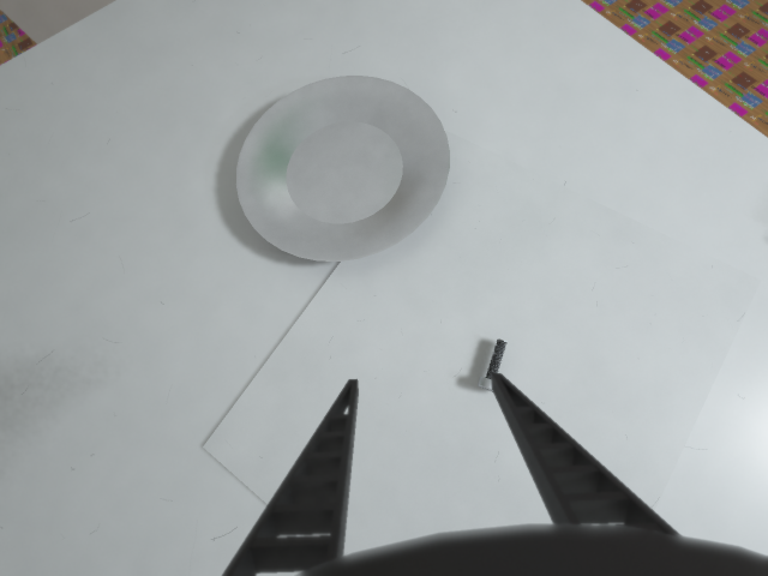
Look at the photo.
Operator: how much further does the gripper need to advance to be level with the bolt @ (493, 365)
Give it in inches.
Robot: Around 5.7 in to go.
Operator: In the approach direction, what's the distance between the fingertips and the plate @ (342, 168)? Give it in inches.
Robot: 10.6 in or so.
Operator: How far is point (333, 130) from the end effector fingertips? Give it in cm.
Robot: approx 31.6 cm
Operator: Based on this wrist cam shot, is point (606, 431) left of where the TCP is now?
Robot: no
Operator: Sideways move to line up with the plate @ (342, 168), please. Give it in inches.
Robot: 2.0 in to the left or so.
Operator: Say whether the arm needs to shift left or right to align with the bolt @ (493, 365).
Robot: Right, as far as I can tell.
